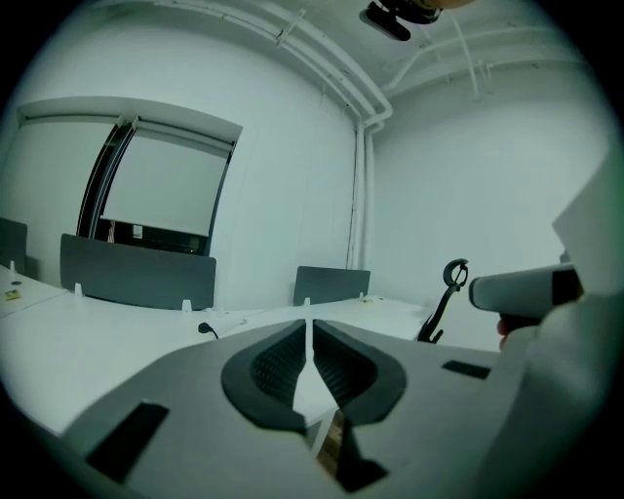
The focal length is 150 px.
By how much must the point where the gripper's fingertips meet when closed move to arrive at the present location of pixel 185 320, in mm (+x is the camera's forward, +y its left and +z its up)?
(321, 495, -214)

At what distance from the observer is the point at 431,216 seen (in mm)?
1103

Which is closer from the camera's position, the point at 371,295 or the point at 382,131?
the point at 371,295

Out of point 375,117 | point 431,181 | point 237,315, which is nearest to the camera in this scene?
point 237,315

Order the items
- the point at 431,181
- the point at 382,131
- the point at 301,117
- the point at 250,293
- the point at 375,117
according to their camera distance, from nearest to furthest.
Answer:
the point at 250,293 < the point at 301,117 < the point at 431,181 < the point at 375,117 < the point at 382,131

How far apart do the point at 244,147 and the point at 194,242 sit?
60.6 centimetres

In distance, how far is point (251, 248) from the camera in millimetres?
759

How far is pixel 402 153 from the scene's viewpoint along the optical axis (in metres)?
1.308

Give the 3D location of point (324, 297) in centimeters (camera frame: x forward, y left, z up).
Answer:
(96.1, -7.2, -31.8)

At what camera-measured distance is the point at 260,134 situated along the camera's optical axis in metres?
0.754

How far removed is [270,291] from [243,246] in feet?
1.012

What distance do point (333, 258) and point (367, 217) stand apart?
0.591 meters

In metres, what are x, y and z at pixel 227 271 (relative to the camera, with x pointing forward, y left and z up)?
(0.677, 0.428, -0.106)

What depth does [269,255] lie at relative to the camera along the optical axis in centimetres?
82.9

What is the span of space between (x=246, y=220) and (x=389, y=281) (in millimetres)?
1296

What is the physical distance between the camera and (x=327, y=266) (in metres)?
1.138

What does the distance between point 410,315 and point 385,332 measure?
0.411 m

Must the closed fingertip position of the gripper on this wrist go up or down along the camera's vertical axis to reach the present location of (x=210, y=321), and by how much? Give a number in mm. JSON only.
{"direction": "down", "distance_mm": 200}

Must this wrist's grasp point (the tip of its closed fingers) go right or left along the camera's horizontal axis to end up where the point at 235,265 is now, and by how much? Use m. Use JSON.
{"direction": "left", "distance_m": 0.407}

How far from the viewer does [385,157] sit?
144.0cm

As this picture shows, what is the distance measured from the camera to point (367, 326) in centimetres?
66.2

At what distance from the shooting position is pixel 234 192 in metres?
0.681

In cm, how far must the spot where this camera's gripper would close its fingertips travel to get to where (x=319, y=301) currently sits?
87.5

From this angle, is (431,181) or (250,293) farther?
(431,181)

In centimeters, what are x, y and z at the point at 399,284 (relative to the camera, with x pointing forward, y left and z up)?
(123.7, -79.1, -31.2)

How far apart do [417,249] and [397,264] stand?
0.769ft

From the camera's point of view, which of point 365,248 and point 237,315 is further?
point 365,248
